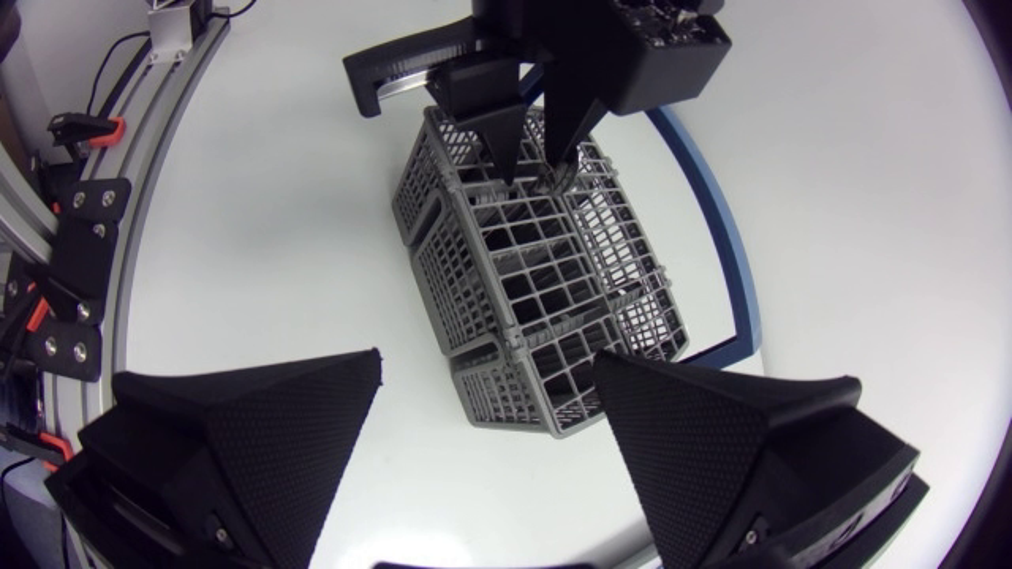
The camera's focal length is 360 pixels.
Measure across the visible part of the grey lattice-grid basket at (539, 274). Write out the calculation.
True size ≈ 17.9 cm
Edges: (424, 301), (634, 218)
Size in pixels = √((634 − 424)² + (301 − 218)²) = 226 px
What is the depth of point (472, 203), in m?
0.214
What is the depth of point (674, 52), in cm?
7.2
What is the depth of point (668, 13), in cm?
7.6
